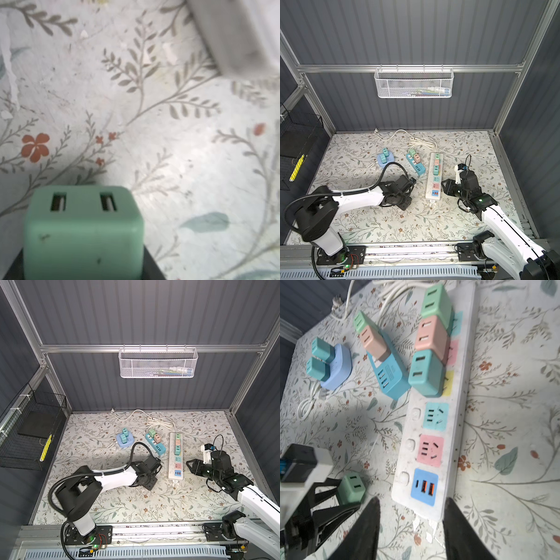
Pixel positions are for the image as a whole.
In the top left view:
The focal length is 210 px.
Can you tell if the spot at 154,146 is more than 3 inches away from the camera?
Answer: Yes
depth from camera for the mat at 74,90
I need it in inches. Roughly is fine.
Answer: As far as I can tell, the mat at 74,90 is 4 inches from the camera.
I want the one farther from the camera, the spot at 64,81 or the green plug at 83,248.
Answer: Of the pair the spot at 64,81 and the green plug at 83,248, the one farther out is the spot at 64,81.
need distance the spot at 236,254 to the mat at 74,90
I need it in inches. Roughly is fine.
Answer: As the crow flies, the spot at 236,254 to the mat at 74,90 is 5 inches.
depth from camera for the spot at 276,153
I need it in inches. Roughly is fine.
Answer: Relative to the camera, the spot at 276,153 sits at a depth of 5 inches.
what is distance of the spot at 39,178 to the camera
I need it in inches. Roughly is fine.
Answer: The camera is separated from the spot at 39,178 by 4 inches.
